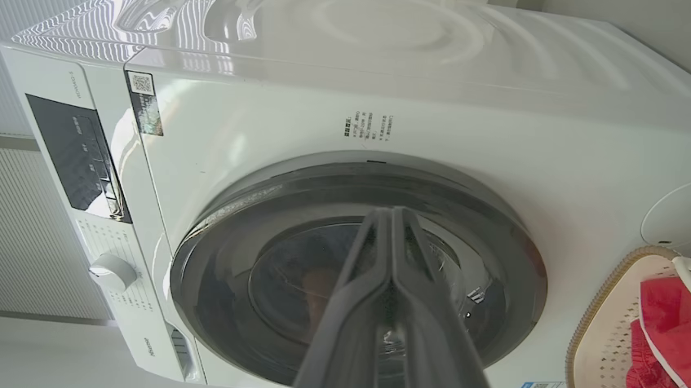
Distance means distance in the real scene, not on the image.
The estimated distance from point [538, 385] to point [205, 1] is 0.833 metres.
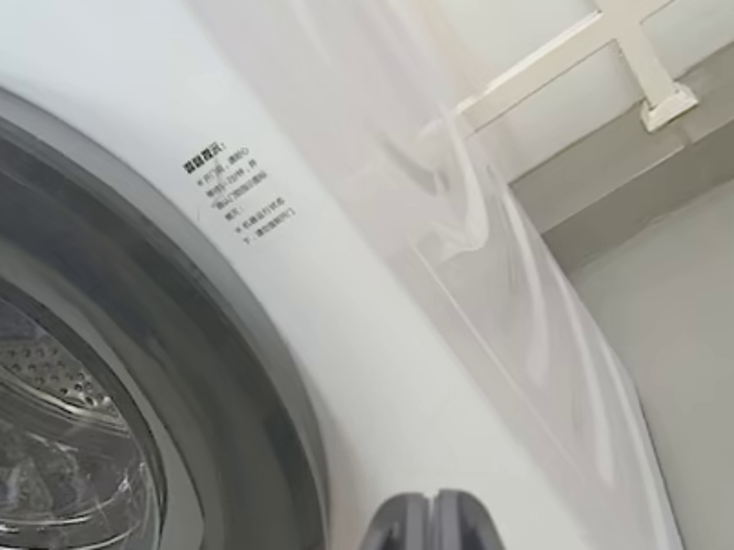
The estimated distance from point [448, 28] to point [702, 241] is 0.478 metres.
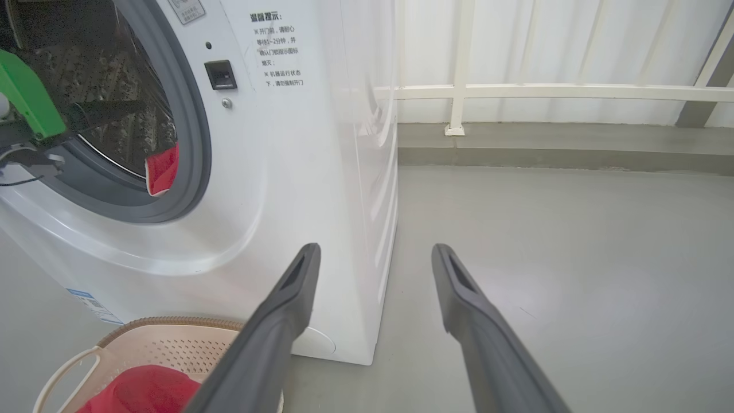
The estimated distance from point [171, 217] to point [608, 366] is 0.711 metres.
